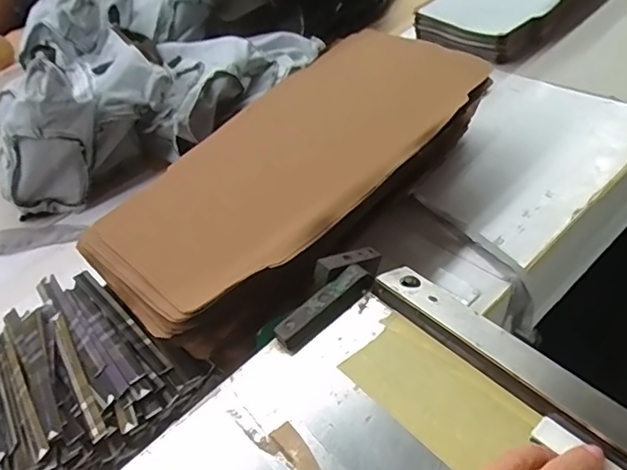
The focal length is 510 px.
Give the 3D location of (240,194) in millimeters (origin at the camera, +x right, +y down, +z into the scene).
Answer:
(-68, -38, 478)

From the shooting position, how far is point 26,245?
0.676 m

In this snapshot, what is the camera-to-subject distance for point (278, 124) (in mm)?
530

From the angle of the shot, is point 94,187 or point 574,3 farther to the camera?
point 574,3

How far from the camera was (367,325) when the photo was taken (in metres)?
0.365

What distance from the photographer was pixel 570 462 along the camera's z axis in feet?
0.829

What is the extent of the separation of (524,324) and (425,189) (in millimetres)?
192

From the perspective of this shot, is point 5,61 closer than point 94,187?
No

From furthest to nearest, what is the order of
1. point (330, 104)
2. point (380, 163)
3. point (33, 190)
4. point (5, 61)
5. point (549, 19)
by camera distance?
point (5, 61) > point (549, 19) > point (33, 190) > point (330, 104) > point (380, 163)

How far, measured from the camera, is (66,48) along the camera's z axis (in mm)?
829

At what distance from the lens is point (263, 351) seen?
0.359m

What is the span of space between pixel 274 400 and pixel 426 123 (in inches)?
12.44

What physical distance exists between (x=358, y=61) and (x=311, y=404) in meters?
0.426

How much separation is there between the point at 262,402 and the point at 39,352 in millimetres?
245

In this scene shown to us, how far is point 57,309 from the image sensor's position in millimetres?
494

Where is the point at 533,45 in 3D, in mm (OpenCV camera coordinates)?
(333, -286, 768)

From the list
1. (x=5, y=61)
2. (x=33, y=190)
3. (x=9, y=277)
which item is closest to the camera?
(x=9, y=277)

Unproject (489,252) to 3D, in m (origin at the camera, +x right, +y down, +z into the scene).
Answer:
(0.183, 0.018, 0.531)

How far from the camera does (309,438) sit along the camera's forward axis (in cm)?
31.4

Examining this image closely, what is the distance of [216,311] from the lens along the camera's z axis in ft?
1.322

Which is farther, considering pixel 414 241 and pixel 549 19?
pixel 549 19

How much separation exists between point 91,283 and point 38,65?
294mm

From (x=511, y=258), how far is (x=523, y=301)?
0.046m
